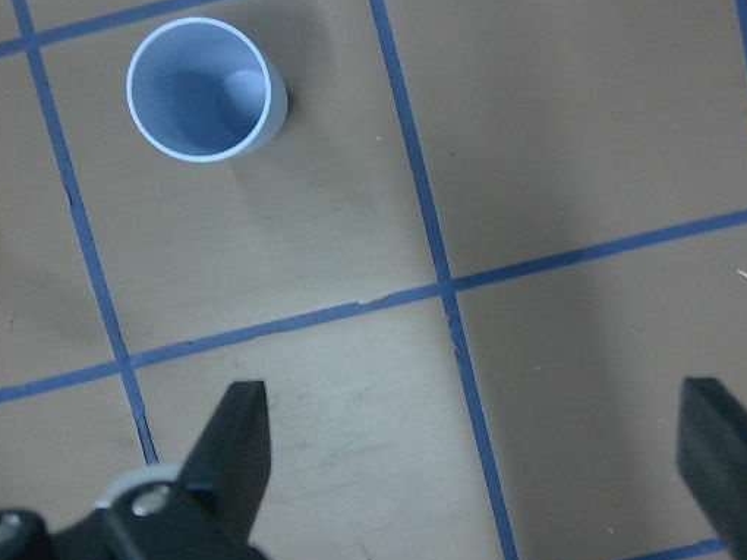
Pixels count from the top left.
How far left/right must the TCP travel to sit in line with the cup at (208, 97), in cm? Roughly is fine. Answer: 17 cm to the left
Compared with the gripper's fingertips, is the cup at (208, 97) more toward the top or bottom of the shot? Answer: top
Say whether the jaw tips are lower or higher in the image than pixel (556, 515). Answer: higher
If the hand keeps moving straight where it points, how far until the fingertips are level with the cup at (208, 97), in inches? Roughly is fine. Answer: 13 in
